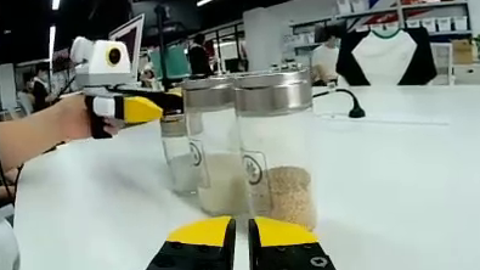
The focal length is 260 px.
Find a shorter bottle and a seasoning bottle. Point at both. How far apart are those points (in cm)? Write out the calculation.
Shorter bottle: pixel (184, 172), depth ~ 26.2 cm
Seasoning bottle: pixel (272, 99), depth ~ 15.7 cm
Offset across the image ~ 11.1 cm
Depth offset = 26.2 - 15.7 = 10.5 cm
Total distance = sqrt(offset across the image**2 + depth offset**2) = sqrt(11.1**2 + 10.5**2) = 15.3 cm
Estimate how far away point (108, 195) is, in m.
0.27
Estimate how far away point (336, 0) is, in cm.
483.6
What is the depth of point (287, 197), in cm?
16.2
